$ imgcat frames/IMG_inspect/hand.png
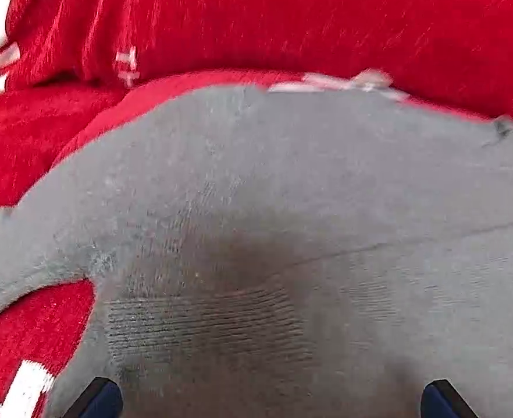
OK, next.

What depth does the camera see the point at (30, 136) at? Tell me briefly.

Approximately 11.5 inches.

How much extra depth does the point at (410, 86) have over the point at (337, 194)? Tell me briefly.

About 4.4 inches further away.

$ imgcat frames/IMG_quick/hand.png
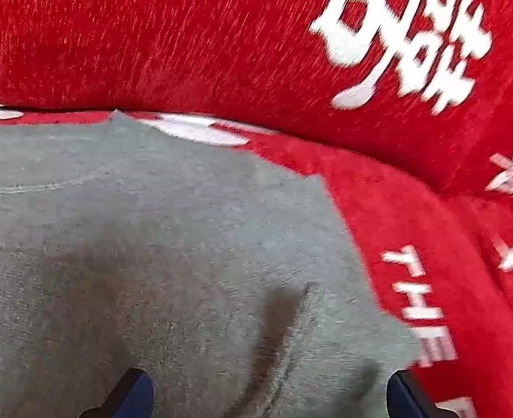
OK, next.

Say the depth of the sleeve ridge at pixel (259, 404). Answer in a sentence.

It's about 5.1 inches away.

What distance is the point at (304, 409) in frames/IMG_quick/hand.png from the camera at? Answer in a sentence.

The camera is 5.3 inches from the point at (304, 409) in frames/IMG_quick/hand.png.

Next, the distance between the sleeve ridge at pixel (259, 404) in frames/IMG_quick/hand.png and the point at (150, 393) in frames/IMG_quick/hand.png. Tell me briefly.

Roughly 2.0 inches in a straight line.

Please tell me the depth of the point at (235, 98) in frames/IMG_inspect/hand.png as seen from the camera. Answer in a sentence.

It's about 10.3 inches away.

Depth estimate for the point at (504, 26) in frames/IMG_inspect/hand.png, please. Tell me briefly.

Roughly 8.8 inches from the viewpoint.

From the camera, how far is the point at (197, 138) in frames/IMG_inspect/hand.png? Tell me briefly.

Maybe 8.9 inches.

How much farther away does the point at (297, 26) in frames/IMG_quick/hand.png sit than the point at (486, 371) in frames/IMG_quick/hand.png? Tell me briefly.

Approximately 1.8 inches.

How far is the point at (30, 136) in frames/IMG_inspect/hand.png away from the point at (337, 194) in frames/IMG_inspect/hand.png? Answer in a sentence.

They're about 11.3 inches apart.

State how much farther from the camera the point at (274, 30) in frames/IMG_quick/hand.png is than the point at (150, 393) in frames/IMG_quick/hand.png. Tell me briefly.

Close to 5.4 inches.

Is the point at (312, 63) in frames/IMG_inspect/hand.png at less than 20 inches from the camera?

yep

